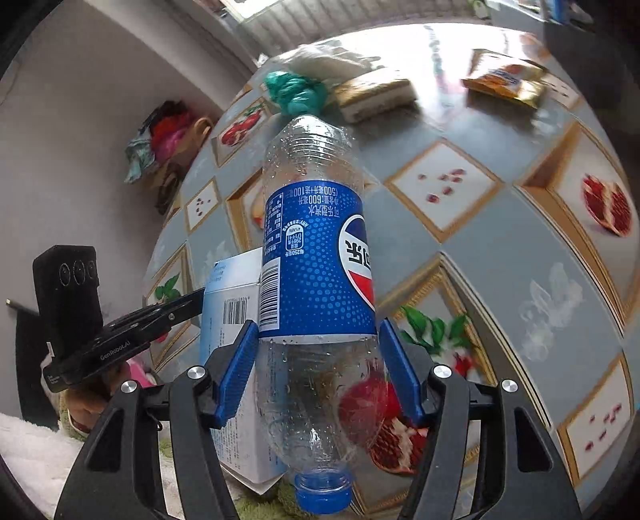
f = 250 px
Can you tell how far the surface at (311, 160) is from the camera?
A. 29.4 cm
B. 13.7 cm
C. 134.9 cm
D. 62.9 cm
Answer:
B.
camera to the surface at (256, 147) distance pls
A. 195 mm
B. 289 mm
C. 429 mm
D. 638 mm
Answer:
B.
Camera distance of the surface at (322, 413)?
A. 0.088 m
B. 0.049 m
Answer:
A.
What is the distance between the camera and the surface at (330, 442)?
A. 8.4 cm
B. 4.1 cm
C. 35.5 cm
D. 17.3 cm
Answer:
A.
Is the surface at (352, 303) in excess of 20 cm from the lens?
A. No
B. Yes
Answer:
A.
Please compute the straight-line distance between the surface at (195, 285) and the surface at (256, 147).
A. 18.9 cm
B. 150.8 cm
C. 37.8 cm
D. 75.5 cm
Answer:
A.
